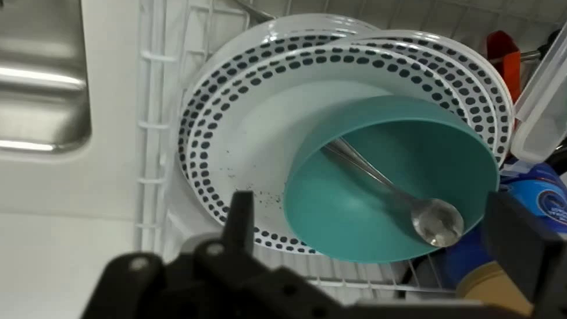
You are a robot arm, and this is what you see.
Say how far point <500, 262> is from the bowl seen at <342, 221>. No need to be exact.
270 mm
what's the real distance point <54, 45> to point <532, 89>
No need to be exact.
534 mm
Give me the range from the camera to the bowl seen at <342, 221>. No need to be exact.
416 mm
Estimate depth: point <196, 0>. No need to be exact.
377 mm
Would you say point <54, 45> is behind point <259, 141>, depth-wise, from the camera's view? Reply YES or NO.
YES
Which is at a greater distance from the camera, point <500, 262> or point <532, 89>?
point <532, 89>
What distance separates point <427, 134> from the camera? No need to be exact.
370 mm
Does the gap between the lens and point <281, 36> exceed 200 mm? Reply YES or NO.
YES
